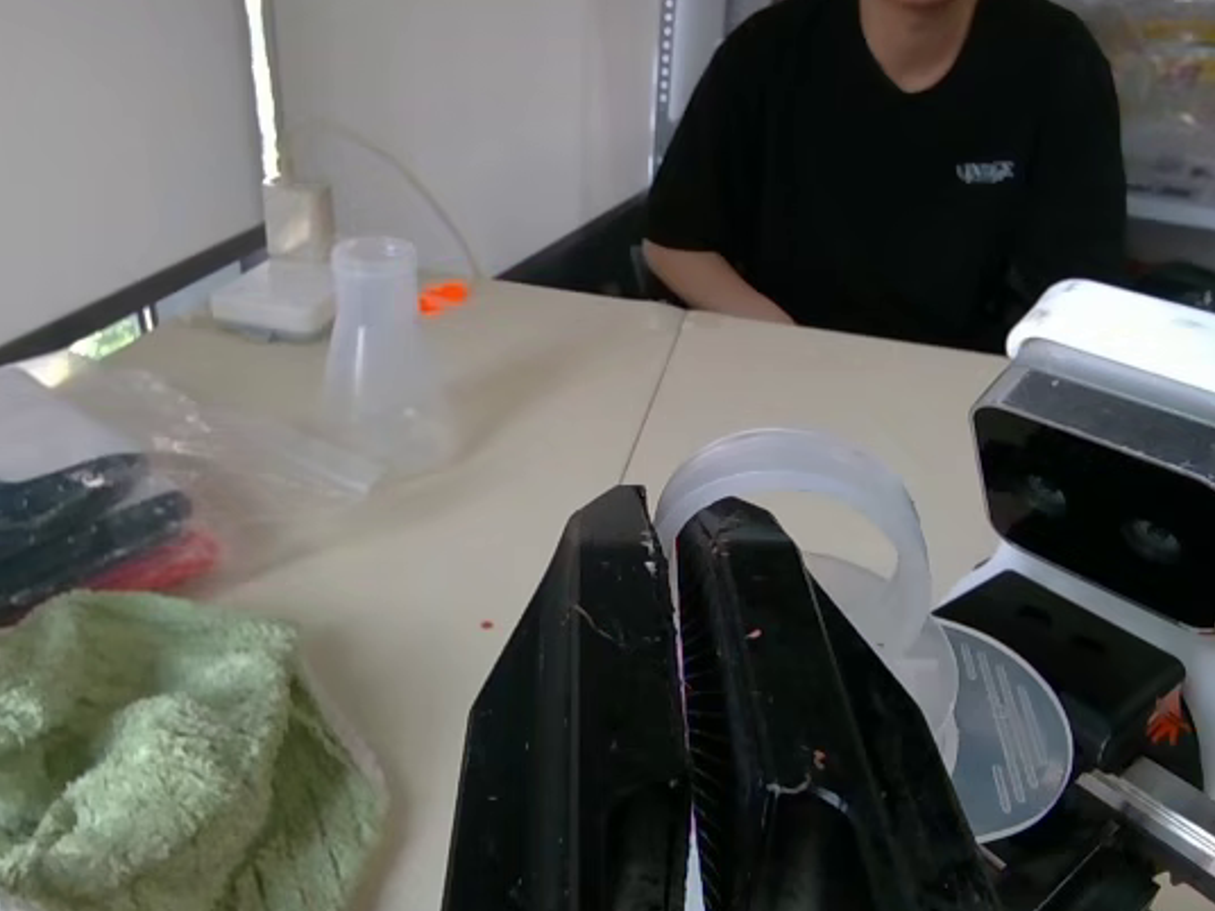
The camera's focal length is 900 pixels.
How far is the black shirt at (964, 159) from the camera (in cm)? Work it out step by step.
Actual size ≈ 48.0 cm
Edge pixels: (681, 124), (1122, 179)
Size in pixels = √((1122 - 681)² + (179 - 124)²) = 444 px
Depth = focal length · actual size / size in pixels = 900 · 48.0 / 444 = 97.3 cm
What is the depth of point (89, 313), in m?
0.835
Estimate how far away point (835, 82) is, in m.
0.968
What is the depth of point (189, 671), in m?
0.341
